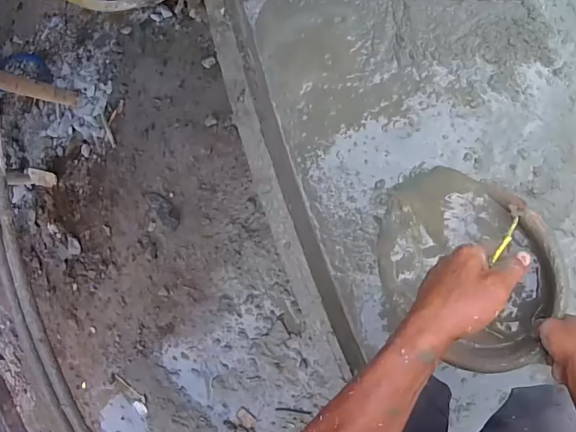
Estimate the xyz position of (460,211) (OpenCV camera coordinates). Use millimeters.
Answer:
(252, -8, 612)

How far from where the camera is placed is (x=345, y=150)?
3.322ft

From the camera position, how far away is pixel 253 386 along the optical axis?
1.33 meters

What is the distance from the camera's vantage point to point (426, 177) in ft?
2.15

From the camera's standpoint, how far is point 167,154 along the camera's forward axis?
1401 millimetres

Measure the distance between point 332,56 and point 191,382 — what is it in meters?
1.09

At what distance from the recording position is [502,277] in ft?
1.06

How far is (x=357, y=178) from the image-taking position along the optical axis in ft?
3.29

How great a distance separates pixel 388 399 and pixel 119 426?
1.57 meters

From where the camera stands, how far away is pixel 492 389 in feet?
3.08

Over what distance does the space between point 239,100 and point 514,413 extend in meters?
0.83

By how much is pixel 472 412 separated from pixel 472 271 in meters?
0.80

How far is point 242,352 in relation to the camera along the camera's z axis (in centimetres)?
133.0

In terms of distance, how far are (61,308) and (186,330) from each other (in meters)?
0.61

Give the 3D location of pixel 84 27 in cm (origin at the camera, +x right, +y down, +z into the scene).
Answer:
(-80.8, -68.8, 141.6)

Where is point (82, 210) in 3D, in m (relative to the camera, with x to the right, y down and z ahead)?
(-0.758, -0.033, 1.477)

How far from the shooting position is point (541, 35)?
33.76 inches
